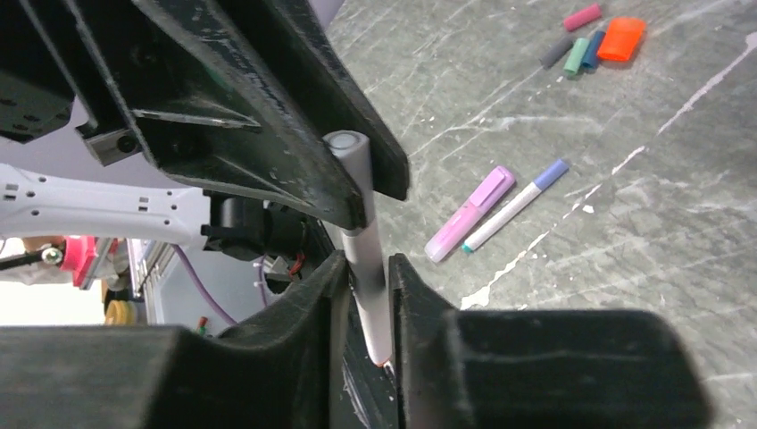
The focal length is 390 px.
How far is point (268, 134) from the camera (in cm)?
10.6
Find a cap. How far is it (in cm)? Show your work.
Position in the image: (627, 27)
Edge pixels: (606, 32), (636, 46)
Size in pixels = sqrt((636 - 606)**2 + (46 - 32)**2) = 33 px
Physical size ~ 2.7 cm
Distance = focal length * physical size / size in pixels = 390 * 2.7 / 33 = 31.9 cm
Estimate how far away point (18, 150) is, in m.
0.554
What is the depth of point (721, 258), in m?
0.263
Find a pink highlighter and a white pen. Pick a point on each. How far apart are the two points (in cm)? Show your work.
Pink highlighter: at (497, 182), depth ~ 36.6 cm
White pen: at (547, 178), depth ~ 34.4 cm
Gap in the image plane ~ 3.9 cm
Depth gap = 36.6 - 34.4 = 2.2 cm
Distance = sqrt(gap in the image plane**2 + depth gap**2) = sqrt(3.9**2 + 2.2**2) = 4.5 cm
